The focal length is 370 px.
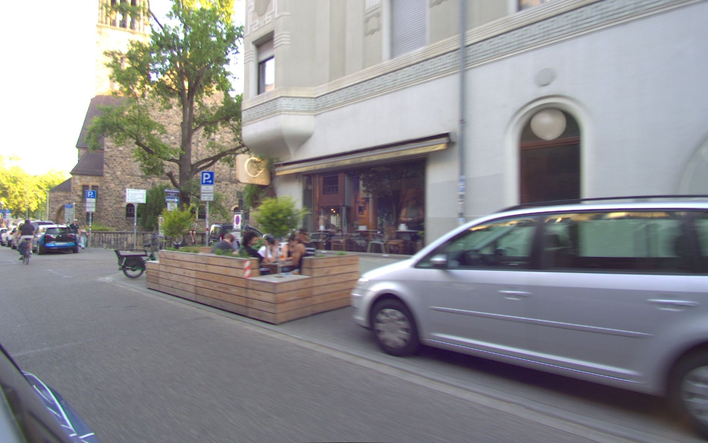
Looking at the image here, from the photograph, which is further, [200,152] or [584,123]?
[200,152]

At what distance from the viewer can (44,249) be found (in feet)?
63.4

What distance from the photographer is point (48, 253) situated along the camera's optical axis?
1986 centimetres

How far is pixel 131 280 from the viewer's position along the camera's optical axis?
10.1m

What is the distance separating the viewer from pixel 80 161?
43551mm

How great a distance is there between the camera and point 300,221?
18.8 ft

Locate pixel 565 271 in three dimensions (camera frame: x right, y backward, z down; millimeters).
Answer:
(1737, -2950, 401)

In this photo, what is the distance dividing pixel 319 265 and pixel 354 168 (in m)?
4.92

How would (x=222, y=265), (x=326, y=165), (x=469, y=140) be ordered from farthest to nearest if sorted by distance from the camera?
(x=326, y=165), (x=469, y=140), (x=222, y=265)

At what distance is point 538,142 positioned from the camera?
23.2 feet

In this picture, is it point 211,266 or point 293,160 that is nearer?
point 211,266

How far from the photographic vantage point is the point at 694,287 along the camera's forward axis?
2.47 meters

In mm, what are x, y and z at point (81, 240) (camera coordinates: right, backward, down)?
(-17295, -23849, 1301)

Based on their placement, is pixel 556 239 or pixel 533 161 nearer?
pixel 556 239

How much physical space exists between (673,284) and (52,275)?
14.3 m

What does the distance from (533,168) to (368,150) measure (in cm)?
392

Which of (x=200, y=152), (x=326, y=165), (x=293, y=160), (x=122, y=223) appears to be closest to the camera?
(x=326, y=165)

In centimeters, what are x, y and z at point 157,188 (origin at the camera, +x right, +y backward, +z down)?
(-1924, -3709, -310)

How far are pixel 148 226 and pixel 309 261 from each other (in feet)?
115

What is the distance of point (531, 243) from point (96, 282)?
10552 mm

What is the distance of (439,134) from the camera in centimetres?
814

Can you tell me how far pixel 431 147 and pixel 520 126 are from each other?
1759 millimetres

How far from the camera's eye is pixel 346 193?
1625cm
